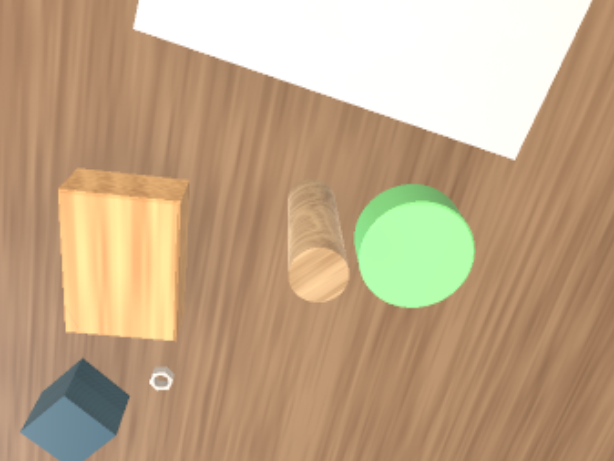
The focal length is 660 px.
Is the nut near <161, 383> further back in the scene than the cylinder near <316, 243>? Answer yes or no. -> yes
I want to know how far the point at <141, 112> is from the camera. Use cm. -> ~26.2 cm
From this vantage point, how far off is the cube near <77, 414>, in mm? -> ~280 mm
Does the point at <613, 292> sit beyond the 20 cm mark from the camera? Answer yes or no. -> yes
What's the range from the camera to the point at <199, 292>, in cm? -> ~29.2 cm
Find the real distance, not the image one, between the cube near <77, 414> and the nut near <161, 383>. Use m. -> ~0.041 m
